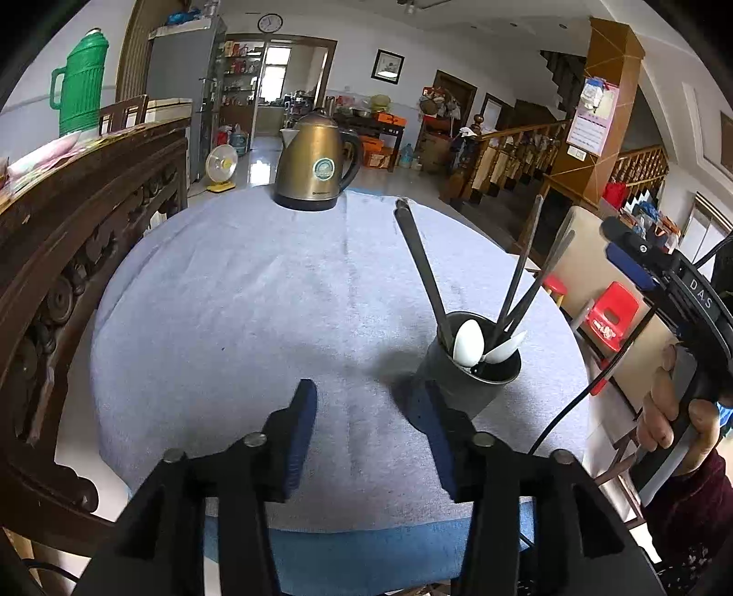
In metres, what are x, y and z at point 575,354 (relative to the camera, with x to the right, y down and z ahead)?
(0.373, 0.070, 0.394)

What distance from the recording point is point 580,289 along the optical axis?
1473mm

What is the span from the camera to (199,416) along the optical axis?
20.1 centimetres

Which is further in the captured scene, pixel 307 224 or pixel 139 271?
pixel 307 224

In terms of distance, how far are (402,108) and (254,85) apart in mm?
2389

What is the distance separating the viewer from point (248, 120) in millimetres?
3195

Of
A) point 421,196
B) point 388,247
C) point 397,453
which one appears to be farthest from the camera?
point 421,196

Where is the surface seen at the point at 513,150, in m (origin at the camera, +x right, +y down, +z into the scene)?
(1.784, -1.966, 2.617)

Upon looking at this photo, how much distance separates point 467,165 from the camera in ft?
9.02

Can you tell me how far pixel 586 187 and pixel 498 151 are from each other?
4.819ft

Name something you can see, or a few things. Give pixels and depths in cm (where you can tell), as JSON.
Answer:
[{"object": "green thermos", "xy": [83, 82]}, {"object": "round table", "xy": [255, 322], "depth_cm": 29.8}, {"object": "dark metal utensil cup", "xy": [472, 375]}, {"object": "gold electric kettle", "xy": [316, 163], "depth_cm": 50.9}, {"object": "dark carved wooden cabinet", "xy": [77, 239]}]

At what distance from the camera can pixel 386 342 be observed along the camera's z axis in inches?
12.54

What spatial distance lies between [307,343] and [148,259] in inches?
11.74

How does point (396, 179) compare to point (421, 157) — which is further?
point (421, 157)

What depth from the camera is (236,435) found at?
7.82 inches

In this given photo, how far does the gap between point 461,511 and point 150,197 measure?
762 mm

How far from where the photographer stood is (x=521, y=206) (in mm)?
2561

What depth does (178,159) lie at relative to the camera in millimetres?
601
